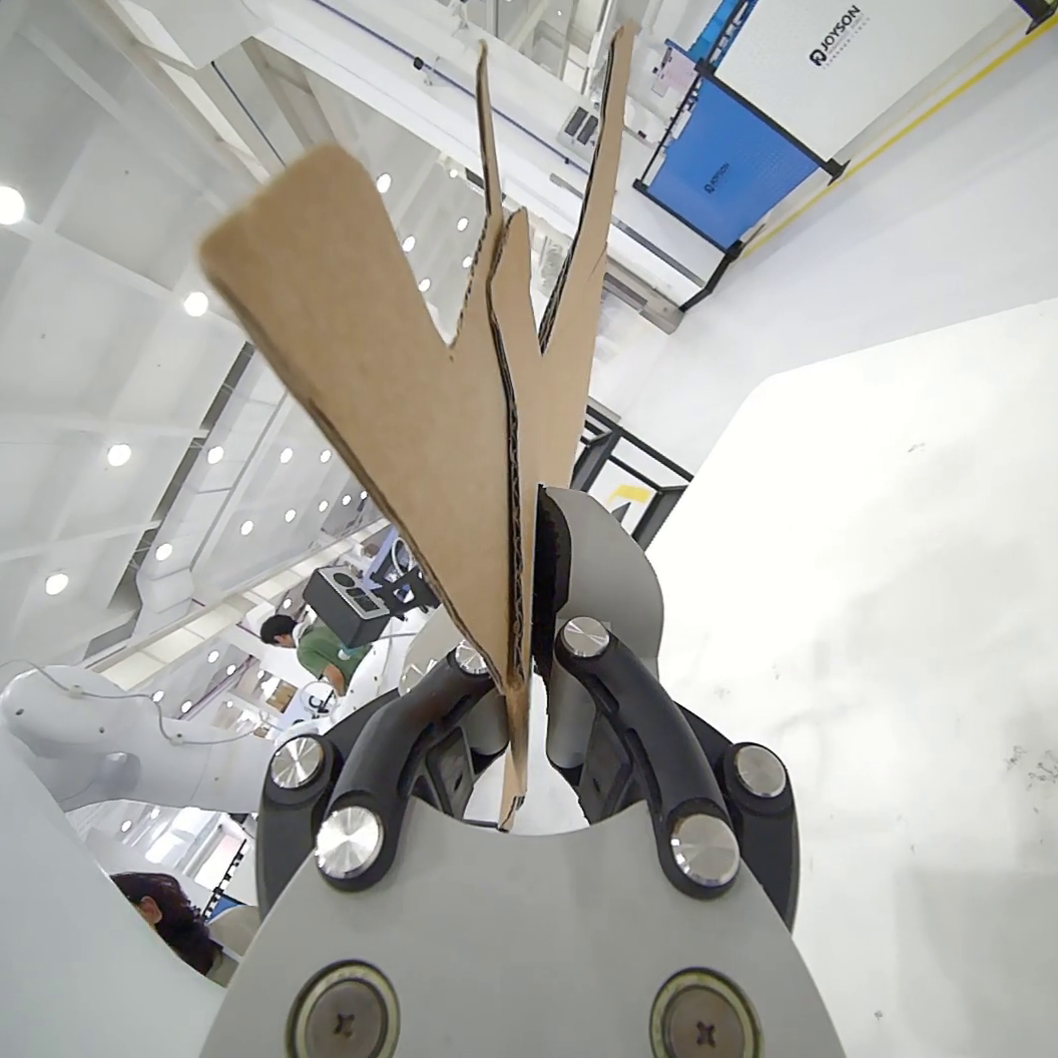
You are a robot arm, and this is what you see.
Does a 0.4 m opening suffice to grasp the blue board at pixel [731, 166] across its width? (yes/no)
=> No.
